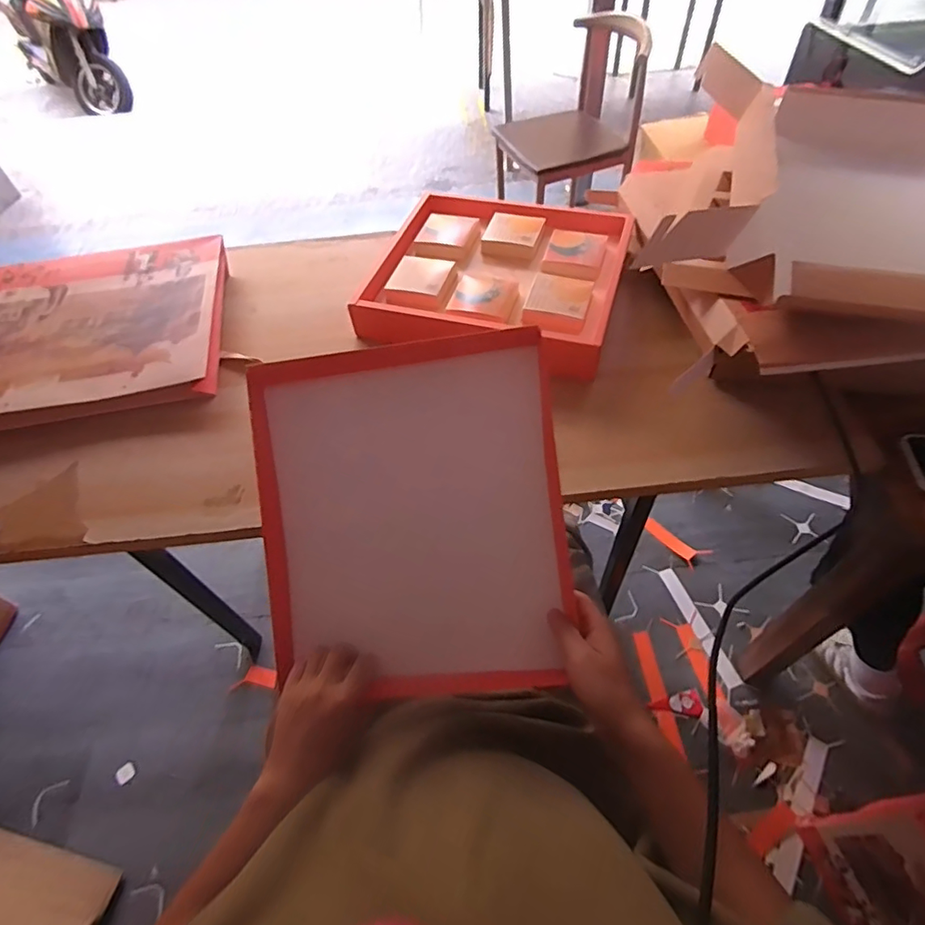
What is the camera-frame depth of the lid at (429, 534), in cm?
59.5
